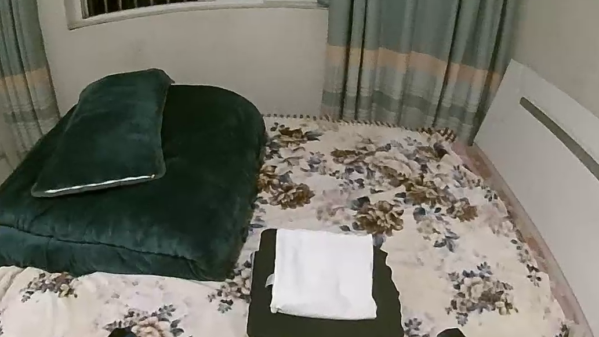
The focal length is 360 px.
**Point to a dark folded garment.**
(323, 321)

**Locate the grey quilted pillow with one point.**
This photo doesn't show any grey quilted pillow.

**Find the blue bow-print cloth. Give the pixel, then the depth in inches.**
I don't see any blue bow-print cloth in this image.

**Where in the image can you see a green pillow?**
(109, 134)

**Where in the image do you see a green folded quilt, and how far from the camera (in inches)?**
(144, 203), 33.3in

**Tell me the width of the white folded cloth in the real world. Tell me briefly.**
The white folded cloth: about 7.8in.

